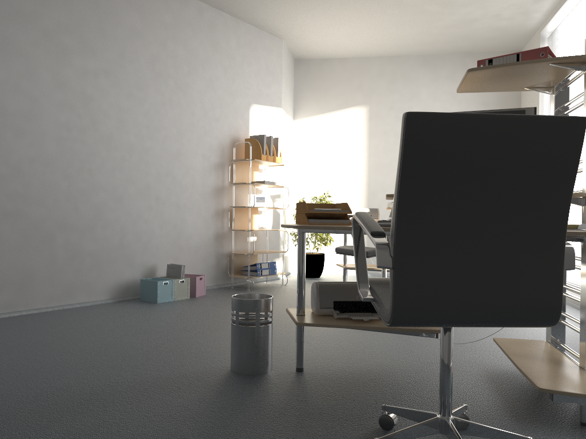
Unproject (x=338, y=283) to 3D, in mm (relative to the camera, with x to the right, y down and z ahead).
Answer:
(231, 324, 2580)

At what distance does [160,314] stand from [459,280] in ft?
9.77

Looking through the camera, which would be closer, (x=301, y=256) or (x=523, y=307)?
(x=523, y=307)

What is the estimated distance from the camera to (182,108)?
16.7 feet

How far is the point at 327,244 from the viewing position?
6489 millimetres

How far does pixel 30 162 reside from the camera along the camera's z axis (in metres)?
3.89

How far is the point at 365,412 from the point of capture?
6.57 ft

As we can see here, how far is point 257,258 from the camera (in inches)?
232

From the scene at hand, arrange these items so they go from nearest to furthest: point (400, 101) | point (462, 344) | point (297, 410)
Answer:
point (297, 410), point (462, 344), point (400, 101)

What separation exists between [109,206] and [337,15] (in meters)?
3.18

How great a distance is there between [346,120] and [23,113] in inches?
167

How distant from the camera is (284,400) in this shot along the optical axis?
212cm

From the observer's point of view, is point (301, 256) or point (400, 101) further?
point (400, 101)

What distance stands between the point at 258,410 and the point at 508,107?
232 inches

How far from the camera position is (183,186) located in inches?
201

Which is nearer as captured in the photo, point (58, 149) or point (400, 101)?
point (58, 149)

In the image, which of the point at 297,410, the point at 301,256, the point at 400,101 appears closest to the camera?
the point at 297,410

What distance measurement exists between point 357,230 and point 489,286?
52 cm

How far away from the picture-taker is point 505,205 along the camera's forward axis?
139 cm

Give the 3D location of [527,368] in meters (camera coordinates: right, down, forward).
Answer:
(0.99, 0.63, 2.15)

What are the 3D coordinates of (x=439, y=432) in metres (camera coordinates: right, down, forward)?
(0.47, 0.69, 1.64)

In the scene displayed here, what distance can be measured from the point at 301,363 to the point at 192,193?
305 centimetres

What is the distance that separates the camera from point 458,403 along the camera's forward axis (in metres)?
2.12
